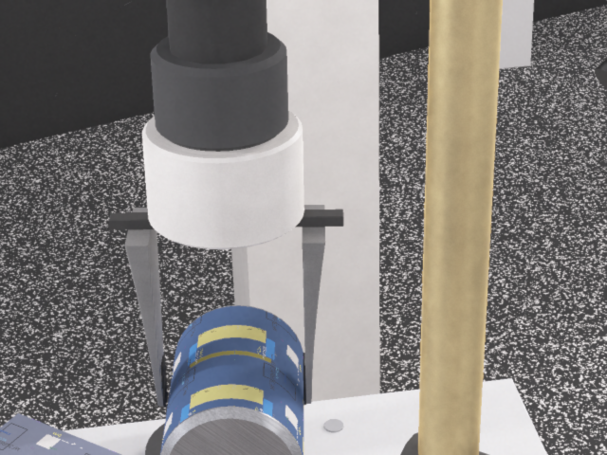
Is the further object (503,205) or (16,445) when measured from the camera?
(503,205)

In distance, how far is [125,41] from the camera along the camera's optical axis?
11.862 ft

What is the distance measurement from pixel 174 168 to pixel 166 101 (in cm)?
3.2

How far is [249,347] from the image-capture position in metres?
0.817

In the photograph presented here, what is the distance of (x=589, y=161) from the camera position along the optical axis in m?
3.454

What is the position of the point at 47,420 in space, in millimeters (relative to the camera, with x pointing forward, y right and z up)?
(2682, -451, -340)

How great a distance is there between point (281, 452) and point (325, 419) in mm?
623

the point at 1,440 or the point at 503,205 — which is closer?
the point at 1,440

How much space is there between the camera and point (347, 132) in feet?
7.635

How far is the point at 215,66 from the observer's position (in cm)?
70.6

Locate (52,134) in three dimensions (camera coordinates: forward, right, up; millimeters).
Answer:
(3638, -600, 224)

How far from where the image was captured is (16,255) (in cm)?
317.0

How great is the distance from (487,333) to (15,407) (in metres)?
0.885

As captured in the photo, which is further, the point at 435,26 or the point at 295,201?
the point at 435,26

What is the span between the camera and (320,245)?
0.756m

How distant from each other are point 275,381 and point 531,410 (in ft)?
6.327

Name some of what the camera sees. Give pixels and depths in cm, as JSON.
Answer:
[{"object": "can", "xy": [236, 387], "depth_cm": 78.1}]

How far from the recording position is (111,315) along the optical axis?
296.6 cm
